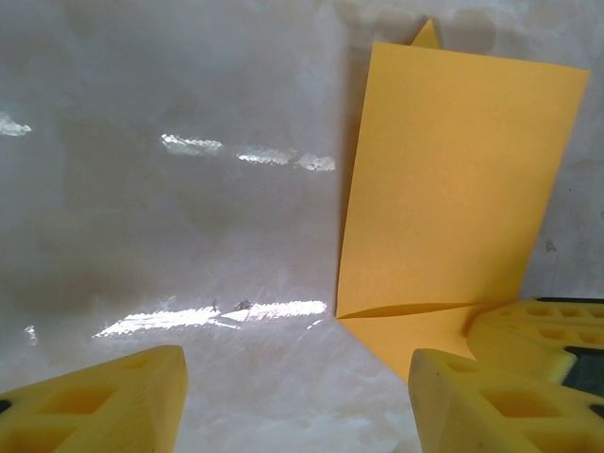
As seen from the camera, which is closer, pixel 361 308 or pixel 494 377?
pixel 494 377

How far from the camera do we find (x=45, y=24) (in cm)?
8.6

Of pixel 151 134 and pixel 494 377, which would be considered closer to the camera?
pixel 494 377

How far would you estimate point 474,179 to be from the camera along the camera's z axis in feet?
0.48

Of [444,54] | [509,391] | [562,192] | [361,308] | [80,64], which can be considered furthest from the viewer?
[562,192]

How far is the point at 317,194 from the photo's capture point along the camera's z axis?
131 mm

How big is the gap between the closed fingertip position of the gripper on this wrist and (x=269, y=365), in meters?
0.05

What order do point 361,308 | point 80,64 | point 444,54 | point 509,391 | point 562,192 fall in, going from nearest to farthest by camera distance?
point 509,391, point 80,64, point 444,54, point 361,308, point 562,192

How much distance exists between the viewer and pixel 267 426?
0.486ft

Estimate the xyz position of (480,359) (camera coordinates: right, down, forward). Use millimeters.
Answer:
(77, 54, 152)

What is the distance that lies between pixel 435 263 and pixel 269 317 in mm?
73

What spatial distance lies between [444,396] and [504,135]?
0.11m

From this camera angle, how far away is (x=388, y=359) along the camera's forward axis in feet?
0.55

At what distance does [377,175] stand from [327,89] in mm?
36

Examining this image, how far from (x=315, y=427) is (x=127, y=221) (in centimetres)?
11.8

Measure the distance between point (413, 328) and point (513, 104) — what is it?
9.9 centimetres

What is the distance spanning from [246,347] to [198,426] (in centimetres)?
3.3

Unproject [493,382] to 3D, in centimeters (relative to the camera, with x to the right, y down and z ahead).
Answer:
(3.8, 3.0, 7.1)

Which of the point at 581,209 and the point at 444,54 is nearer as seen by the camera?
the point at 444,54

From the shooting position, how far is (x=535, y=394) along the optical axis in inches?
2.69

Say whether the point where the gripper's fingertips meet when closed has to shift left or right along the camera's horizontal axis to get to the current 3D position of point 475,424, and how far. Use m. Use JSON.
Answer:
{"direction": "right", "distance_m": 0.029}

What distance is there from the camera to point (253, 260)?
0.414ft

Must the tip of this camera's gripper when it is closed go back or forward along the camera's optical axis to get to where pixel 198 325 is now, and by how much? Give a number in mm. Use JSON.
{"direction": "forward", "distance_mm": 30}

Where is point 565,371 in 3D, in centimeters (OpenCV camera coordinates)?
(9.1, 4.8, 12.3)

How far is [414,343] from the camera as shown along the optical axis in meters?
0.17

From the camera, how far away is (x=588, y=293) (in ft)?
0.79

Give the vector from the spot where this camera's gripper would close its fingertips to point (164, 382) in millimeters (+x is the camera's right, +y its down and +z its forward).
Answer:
(-29, -1, -14)
